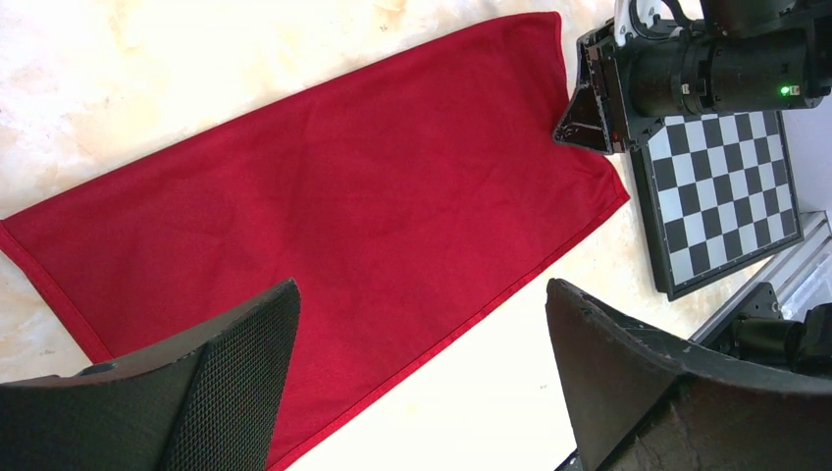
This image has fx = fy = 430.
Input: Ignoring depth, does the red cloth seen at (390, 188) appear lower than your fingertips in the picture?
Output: no
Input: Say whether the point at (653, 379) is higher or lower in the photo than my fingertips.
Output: lower
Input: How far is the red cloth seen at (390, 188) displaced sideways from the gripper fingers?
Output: 2.7cm left
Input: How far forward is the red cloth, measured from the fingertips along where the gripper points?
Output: 17.4cm
